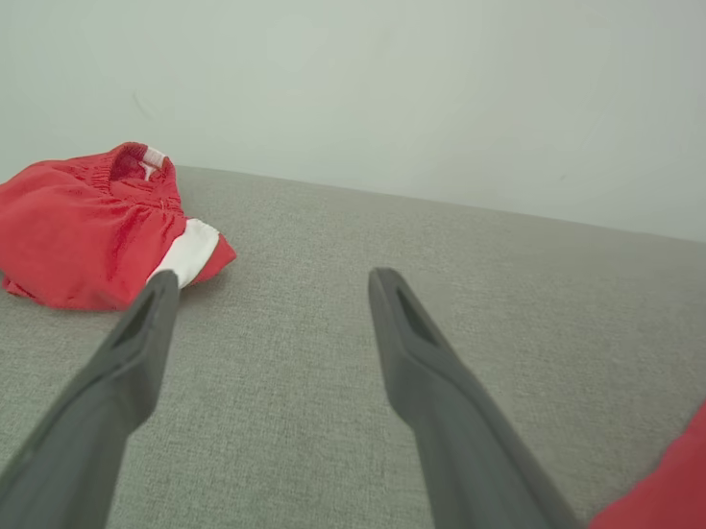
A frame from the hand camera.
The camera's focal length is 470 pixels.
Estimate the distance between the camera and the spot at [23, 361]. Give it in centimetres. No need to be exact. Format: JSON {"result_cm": 22}
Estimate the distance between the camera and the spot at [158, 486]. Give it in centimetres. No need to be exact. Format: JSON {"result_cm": 18}
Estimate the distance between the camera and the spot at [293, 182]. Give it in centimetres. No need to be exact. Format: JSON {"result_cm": 49}
